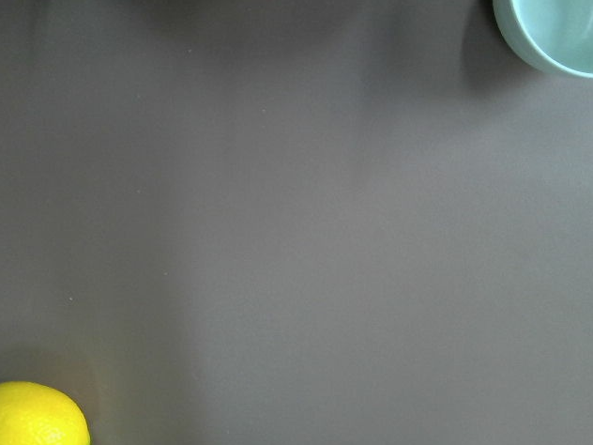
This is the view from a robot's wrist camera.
Say whether the point at (330, 226) is located less than 20 centimeters from the camera that shot this.
a. No
b. Yes
Answer:
a.
Range to the point at (111, 207)?
a. 133.8 centimeters
b. 65.5 centimeters
c. 273.3 centimeters
d. 32.1 centimeters
Answer:
d.
Depth reading at the point at (18, 216)?
a. 13.0 centimeters
b. 31.4 centimeters
c. 20.2 centimeters
Answer:
b.
From the camera, how far is the point at (386, 97)?
a. 16.2 centimeters
b. 68.3 centimeters
c. 33.3 centimeters
d. 140.1 centimeters
Answer:
c.
